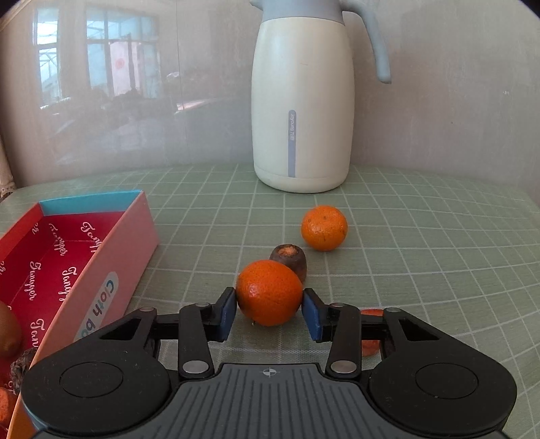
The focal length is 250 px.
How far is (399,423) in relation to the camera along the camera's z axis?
0.037 metres

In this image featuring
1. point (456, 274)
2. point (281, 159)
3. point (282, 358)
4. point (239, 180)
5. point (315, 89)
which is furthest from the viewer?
point (239, 180)

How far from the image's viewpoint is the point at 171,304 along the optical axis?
17.5 cm

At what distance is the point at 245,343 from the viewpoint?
15.1 cm

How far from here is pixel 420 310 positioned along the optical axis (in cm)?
16.1

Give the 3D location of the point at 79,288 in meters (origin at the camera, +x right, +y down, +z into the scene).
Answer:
(-0.113, 0.032, 0.116)

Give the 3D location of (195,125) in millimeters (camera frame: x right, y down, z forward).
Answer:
(-125, -182, 388)

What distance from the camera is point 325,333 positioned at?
98 mm

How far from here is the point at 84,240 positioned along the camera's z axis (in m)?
0.234

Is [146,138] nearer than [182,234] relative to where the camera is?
No

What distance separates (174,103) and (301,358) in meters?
0.413

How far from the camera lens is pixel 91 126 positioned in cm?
38.5

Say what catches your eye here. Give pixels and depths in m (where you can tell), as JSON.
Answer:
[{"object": "brown rounded fruit", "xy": [8, 329]}, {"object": "tablecloth", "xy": [421, 243], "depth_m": 0.222}, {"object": "smooth cream jug", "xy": [300, 111], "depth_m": 0.245}, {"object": "open cardboard box", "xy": [128, 250], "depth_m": 0.177}]

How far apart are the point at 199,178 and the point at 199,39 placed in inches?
9.16

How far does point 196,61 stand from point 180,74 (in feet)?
0.113

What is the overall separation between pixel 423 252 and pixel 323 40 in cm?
24.0

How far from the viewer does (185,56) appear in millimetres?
318

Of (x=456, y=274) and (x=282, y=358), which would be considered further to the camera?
(x=456, y=274)
